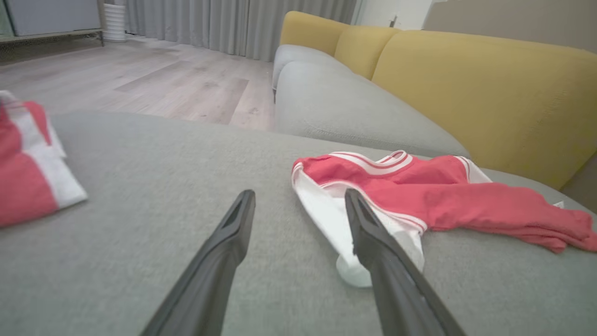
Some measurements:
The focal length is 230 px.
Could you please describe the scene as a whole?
The scene is an indoor space with grey and yellow upholstered seating, a light wood-look floor and a grey curtain in the background. Red and white fabric items lie on the grey surface in the foreground, one at the left edge and another towards the right. Two dark gripper fingers extend into view from the bottom.
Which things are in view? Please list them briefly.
Gripper fingers, red and white fabric items, grey and yellow seating, floor, curtain.
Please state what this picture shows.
The picture shows a gripper's two dark fingers above a grey surface on which red and white fabric items are lying.
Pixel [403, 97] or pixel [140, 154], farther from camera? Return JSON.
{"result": "pixel [403, 97]"}
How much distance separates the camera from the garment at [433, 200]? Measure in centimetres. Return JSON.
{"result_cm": 25.0}
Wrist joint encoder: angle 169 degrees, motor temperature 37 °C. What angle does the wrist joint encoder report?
The wrist joint encoder reports an angle of 169 degrees.
